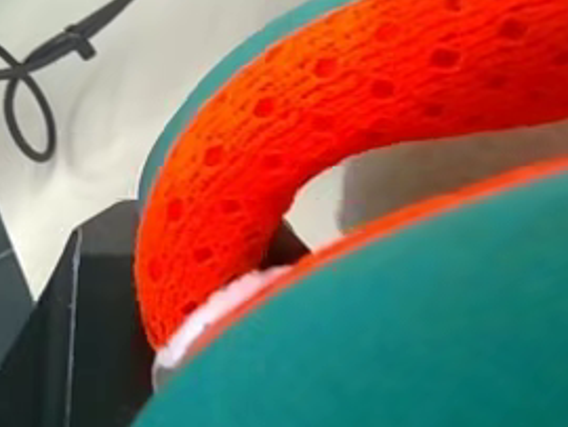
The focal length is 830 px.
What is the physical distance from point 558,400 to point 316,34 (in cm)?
2.7

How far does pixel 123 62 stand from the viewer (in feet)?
1.493

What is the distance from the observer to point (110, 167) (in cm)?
41.1

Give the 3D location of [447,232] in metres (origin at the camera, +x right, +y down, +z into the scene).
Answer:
(0.010, 0.001, 0.058)

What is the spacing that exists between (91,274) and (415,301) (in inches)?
1.05

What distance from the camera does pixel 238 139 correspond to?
59mm

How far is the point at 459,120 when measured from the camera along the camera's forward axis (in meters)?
0.062

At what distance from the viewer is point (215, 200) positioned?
60 mm

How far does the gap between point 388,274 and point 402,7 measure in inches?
0.71

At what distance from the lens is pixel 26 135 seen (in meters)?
0.445

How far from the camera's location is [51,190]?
0.414m

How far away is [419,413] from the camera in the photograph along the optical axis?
0.054m

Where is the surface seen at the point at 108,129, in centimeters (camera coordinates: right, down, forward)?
(-9.2, -4.4, 42.8)

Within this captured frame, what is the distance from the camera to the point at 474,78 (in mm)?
60

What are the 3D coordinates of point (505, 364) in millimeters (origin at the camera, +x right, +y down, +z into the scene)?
(13, 9, 54)
